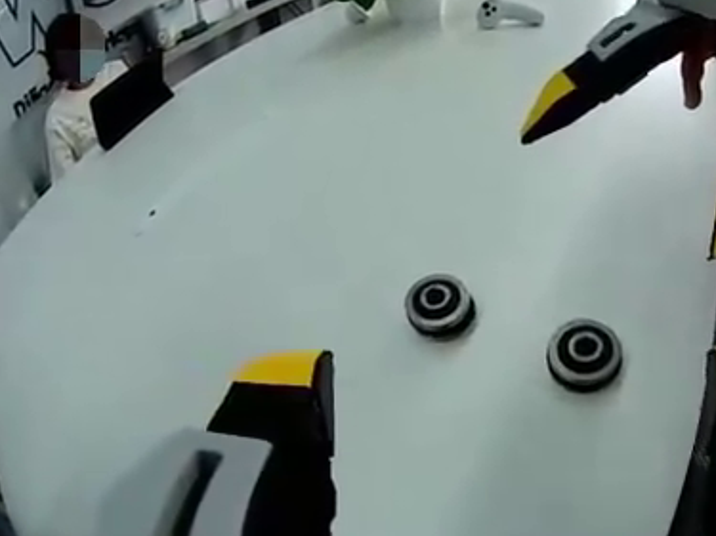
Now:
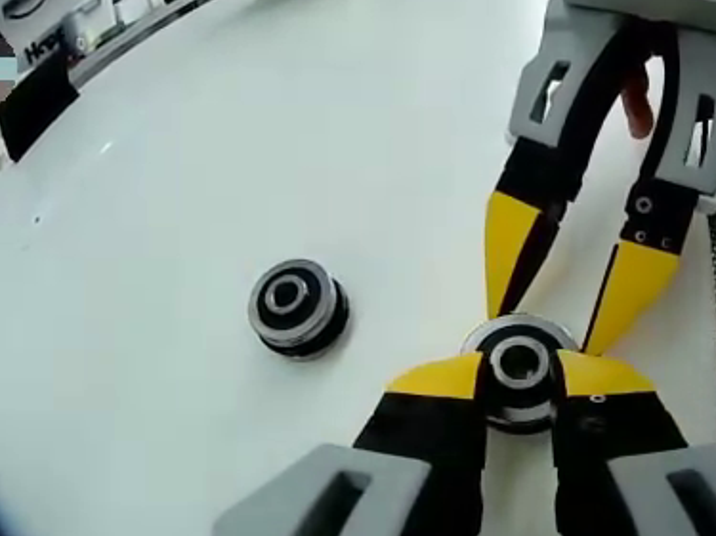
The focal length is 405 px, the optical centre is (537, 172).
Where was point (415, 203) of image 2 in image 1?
[520, 238]
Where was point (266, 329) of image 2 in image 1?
[419, 318]
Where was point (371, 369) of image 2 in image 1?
[490, 353]
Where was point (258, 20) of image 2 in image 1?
[358, 46]
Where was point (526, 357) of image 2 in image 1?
[589, 344]
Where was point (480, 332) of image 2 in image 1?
[562, 330]
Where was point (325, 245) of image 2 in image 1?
[455, 263]
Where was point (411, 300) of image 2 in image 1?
[518, 305]
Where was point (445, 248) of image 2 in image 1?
[542, 272]
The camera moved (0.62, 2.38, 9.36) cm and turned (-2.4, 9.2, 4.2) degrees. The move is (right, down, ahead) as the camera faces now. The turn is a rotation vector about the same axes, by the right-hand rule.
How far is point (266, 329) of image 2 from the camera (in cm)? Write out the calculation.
Same point in image 1: (419, 318)
Lens distortion: too large to triangulate
Depth by eye ~ 12.4 cm
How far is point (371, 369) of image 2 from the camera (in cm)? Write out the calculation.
Same point in image 1: (490, 353)
Lens distortion: too large to triangulate
Depth by eye ~ 13.5 cm
